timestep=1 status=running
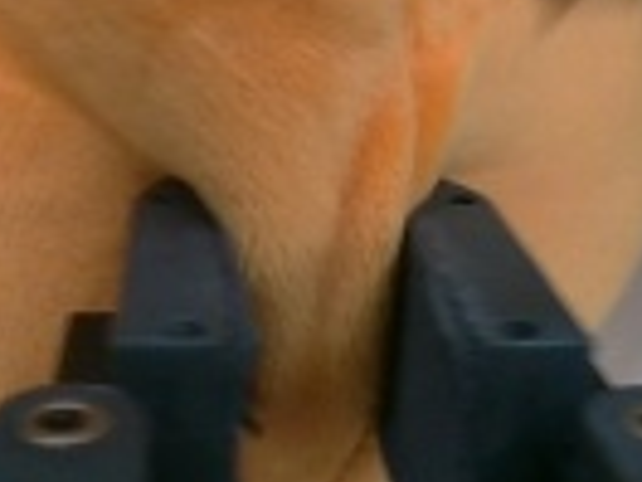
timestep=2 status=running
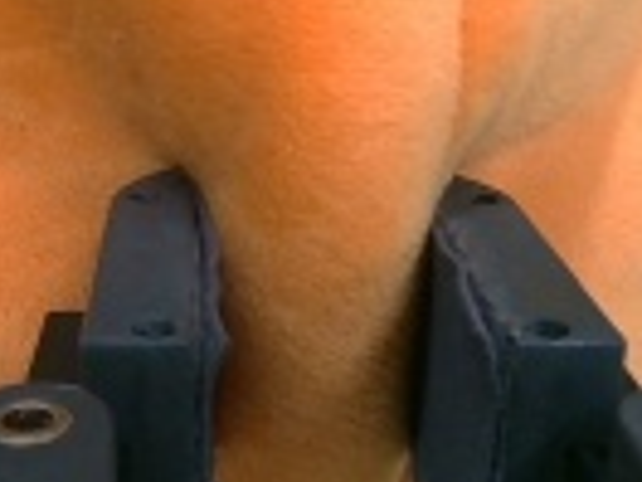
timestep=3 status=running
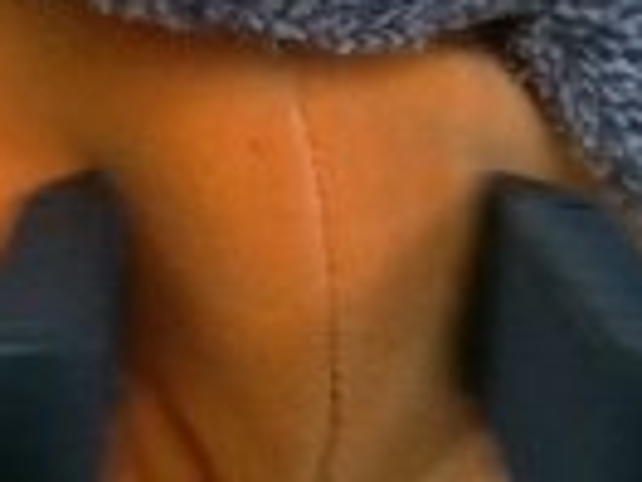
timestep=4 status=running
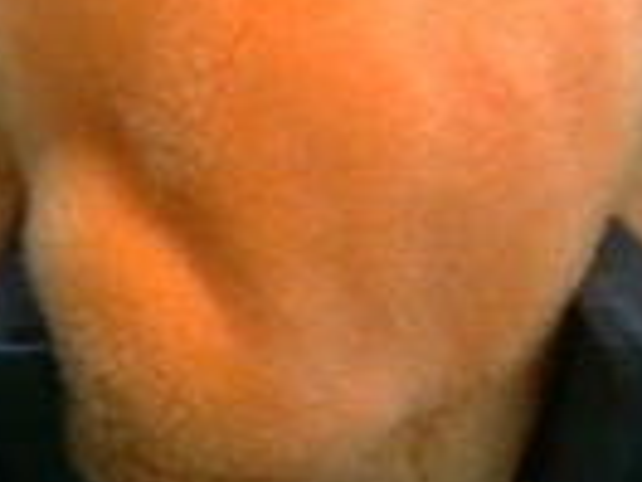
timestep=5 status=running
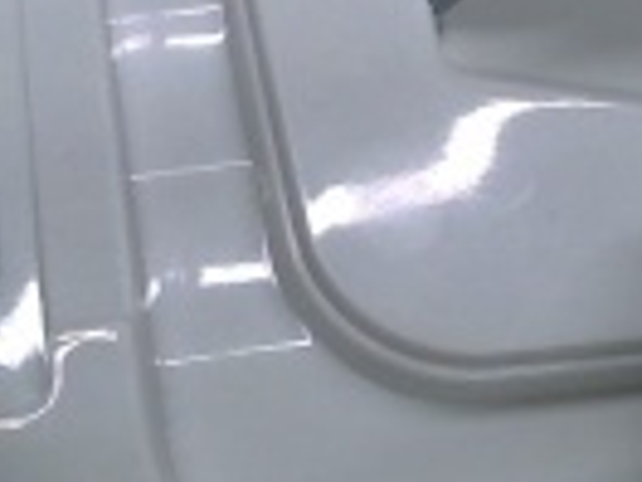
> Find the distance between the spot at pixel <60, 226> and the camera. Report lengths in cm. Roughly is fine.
roughly 10 centimeters
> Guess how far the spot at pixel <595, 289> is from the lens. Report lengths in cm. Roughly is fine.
roughly 11 centimeters
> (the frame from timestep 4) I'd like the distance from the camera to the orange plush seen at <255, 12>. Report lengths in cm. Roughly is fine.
roughly 7 centimeters
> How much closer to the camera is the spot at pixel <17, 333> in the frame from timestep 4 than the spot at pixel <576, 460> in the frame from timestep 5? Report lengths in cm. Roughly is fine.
2 centimeters
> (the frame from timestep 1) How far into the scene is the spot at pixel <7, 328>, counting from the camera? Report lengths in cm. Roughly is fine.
roughly 11 centimeters
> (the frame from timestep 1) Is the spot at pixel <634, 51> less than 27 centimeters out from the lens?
yes
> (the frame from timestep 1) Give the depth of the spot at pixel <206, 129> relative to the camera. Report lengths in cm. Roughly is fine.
roughly 9 centimeters
